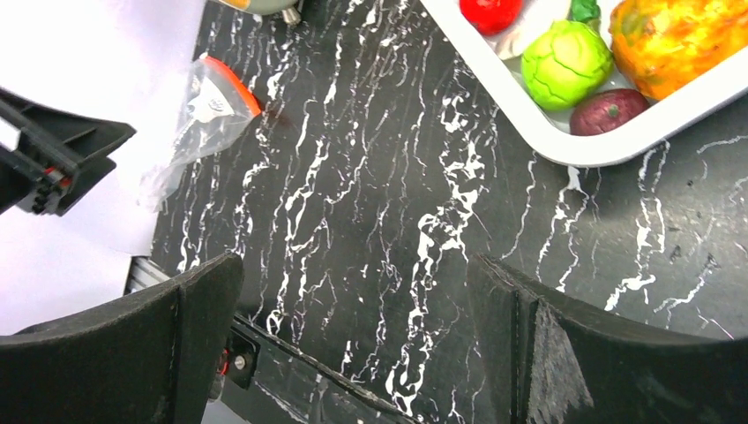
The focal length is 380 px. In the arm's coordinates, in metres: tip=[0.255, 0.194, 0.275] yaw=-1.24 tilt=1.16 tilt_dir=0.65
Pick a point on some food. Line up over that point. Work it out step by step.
Food: at (567, 59)
Going straight down, the gripper lands at: (522, 272)
Error right in the image ≈ 0.064 m
Error up in the image ≈ 0.159 m
Image right, in the arm's axes = (cos(yaw), sin(yaw)) = (cos(-1.24), sin(-1.24)) = (0.325, -0.946)
Image up, in the arm's axes = (-sin(yaw), cos(yaw)) = (0.946, 0.325)
Move = error right * image right + error up * image up = 0.064 * (0.325, -0.946) + 0.159 * (0.946, 0.325) = (0.171, -0.009) m
New position = tip + move = (0.255, 0.194) + (0.171, -0.009) = (0.426, 0.185) m
Distance to move = sqrt(0.171^2 + (-0.009)^2) = 0.171 m
Already lined up (within 0.02 m)? 0.171 >= 0.02, so no
